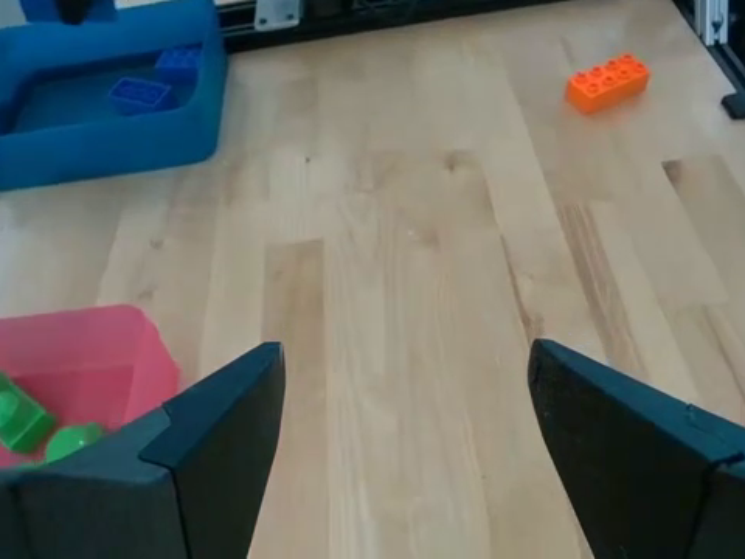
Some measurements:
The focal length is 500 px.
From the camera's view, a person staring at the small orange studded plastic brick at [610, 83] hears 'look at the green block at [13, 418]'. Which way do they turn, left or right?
left
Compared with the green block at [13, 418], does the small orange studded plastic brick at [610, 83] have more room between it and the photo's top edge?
no
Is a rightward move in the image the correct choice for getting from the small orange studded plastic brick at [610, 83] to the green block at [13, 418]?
no
